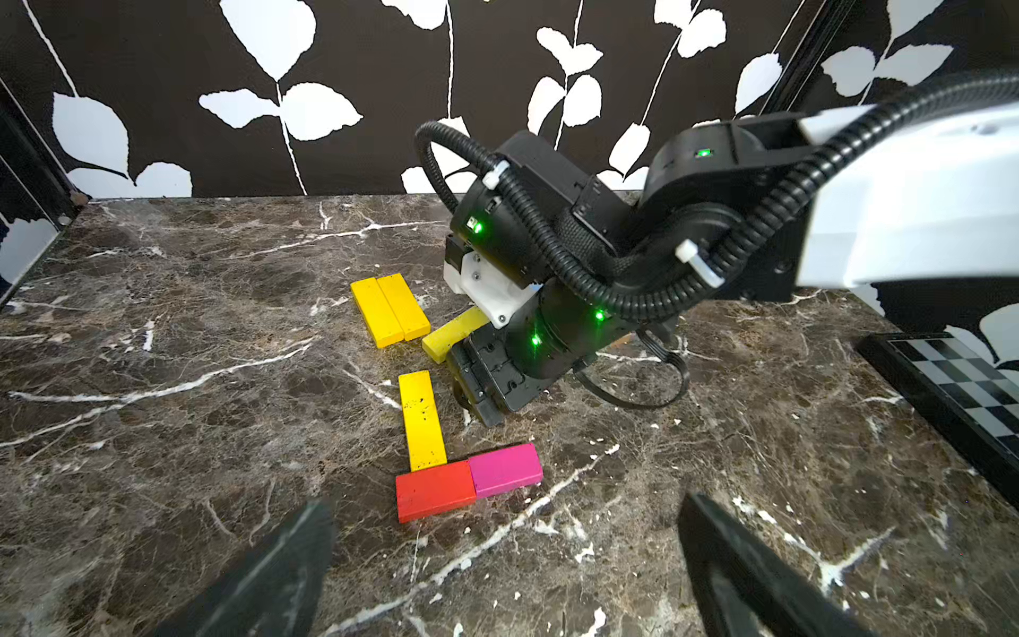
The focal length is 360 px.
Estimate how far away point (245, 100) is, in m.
0.486
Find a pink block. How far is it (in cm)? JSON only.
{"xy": [507, 469], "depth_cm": 30.0}
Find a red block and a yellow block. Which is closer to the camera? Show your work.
Red block: at (435, 490), depth ≈ 28.0 cm
Yellow block: at (423, 418), depth ≈ 32.0 cm
Compare the depths: 28.0 < 32.0
Answer: red block
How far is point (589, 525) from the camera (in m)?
0.294
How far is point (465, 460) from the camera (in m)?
0.299
